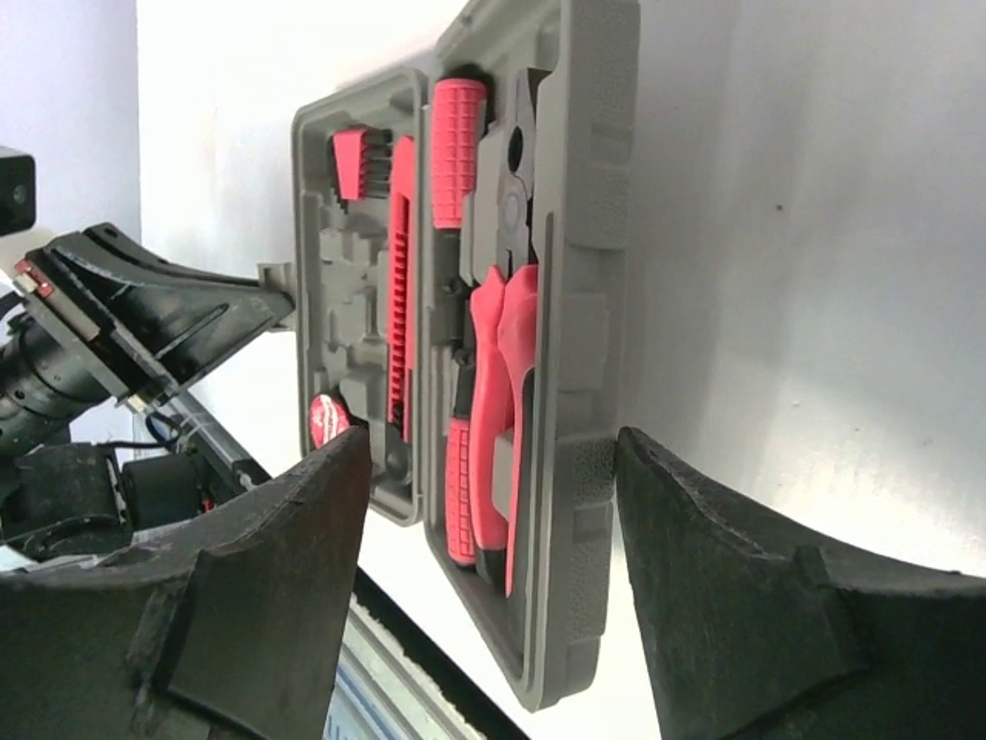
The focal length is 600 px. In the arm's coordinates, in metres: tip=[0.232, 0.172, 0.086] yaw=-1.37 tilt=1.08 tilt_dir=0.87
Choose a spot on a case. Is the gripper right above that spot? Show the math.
Case: pixel (543, 632)
Spot straight below the gripper: (519, 431)
Error right in the image ≈ 0.015 m
Error up in the image ≈ -0.048 m
Image right, in the arm's axes = (cos(yaw), sin(yaw)) = (cos(-1.37), sin(-1.37)) = (0.199, -0.980)
Image up, in the arm's axes = (-sin(yaw), cos(yaw)) = (0.980, 0.199)
Move = error right × image right + error up × image up = 0.015 × (0.199, -0.980) + (-0.048) × (0.980, 0.199) = (-0.044, -0.024) m
New position = tip + move = (0.232, 0.172) + (-0.044, -0.024) = (0.188, 0.148) m
Length of the move = √((-0.044)² + (-0.024)²) = 0.050 m
Lined up (within 0.02 m)? 0.050 ≥ 0.02, so no
